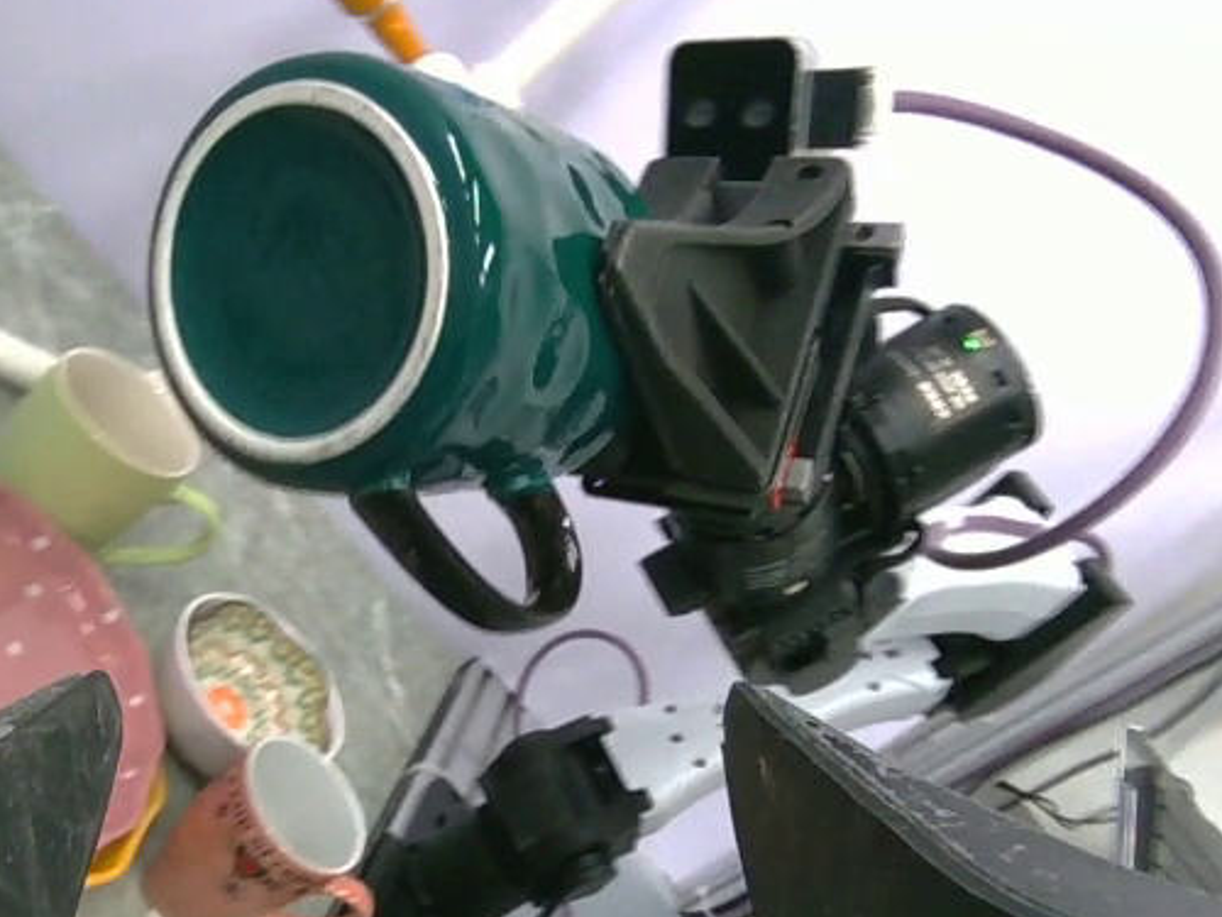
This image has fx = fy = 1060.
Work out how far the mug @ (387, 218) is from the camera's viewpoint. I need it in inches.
Approximately 7.4 in.
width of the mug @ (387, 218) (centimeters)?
It's about 7.6 cm across.
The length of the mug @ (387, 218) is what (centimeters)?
Approximately 10.8 cm.
